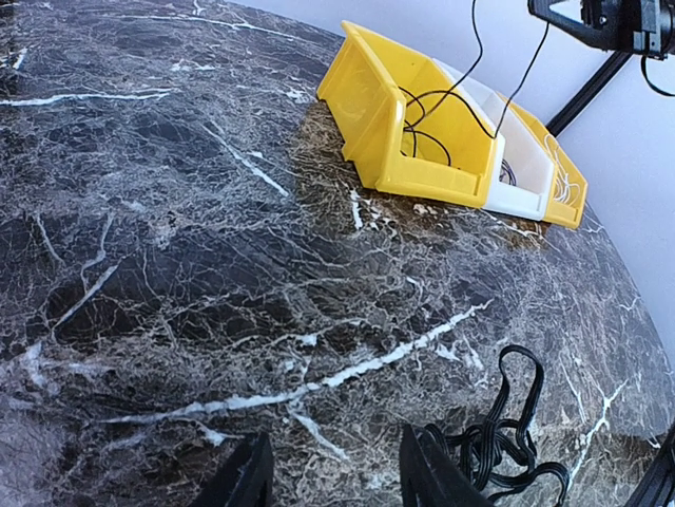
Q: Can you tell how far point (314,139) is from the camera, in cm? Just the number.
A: 29.3
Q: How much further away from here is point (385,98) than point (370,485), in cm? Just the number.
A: 8.9
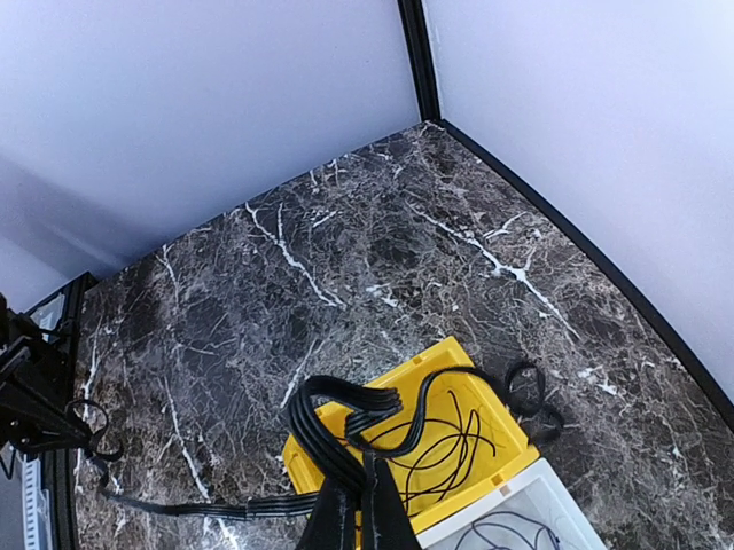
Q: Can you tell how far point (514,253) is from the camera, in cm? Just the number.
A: 43.1
